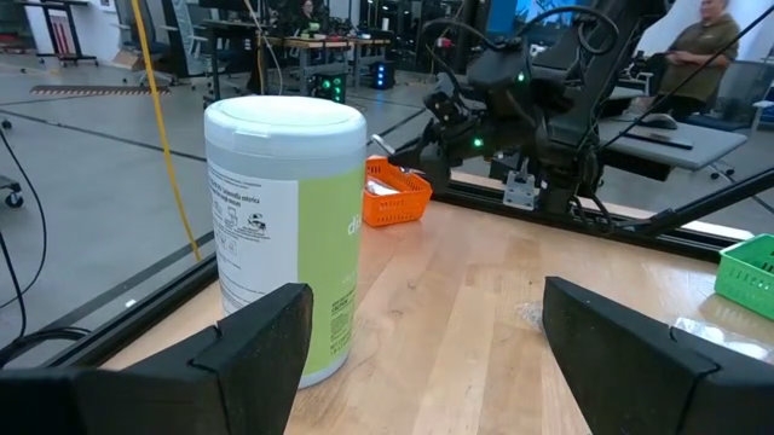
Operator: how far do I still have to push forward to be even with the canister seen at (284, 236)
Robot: 134 millimeters
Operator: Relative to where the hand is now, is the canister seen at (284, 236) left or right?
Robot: left
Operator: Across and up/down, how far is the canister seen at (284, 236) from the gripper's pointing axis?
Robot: left: 77 millimeters, then down: 38 millimeters
